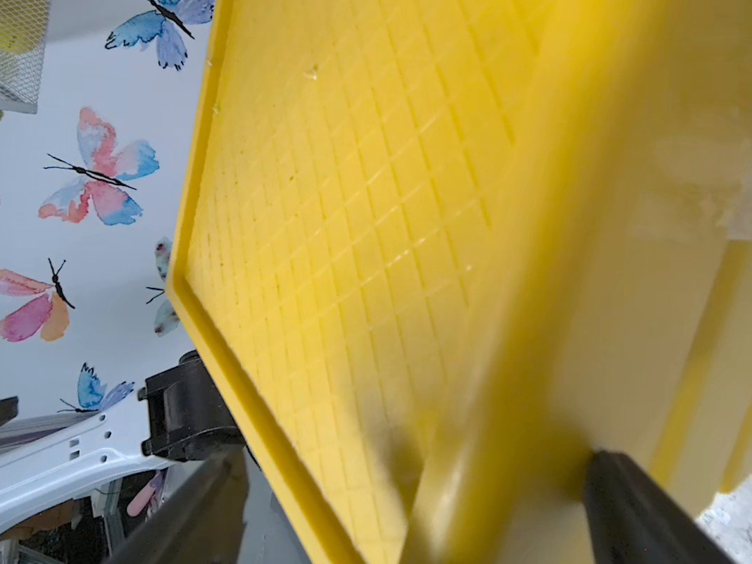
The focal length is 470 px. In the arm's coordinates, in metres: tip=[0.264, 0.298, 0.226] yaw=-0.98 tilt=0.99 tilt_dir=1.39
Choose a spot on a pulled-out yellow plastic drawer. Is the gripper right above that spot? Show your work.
Pulled-out yellow plastic drawer: at (569, 31)
Spot straight below the gripper: (411, 485)
Offset right in the picture ≈ 0.045 m
Offset up in the picture ≈ 0.069 m
Picture right, in the arm's axes = (cos(yaw), sin(yaw)) = (cos(-0.98), sin(-0.98)) = (0.557, -0.830)
Picture up, in the arm's axes = (-sin(yaw), cos(yaw)) = (0.830, 0.557)
Move = offset right × picture right + offset up × picture up = 0.045 × (0.557, -0.830) + 0.069 × (0.830, 0.557) = (0.082, 0.001) m
Target = tip + move = (0.264, 0.298) + (0.082, 0.001) = (0.346, 0.299) m
Distance to move = √(0.082² + 0.001²) = 0.082 m
Lined up (within 0.02 m)? 0.082 ≥ 0.02, so no
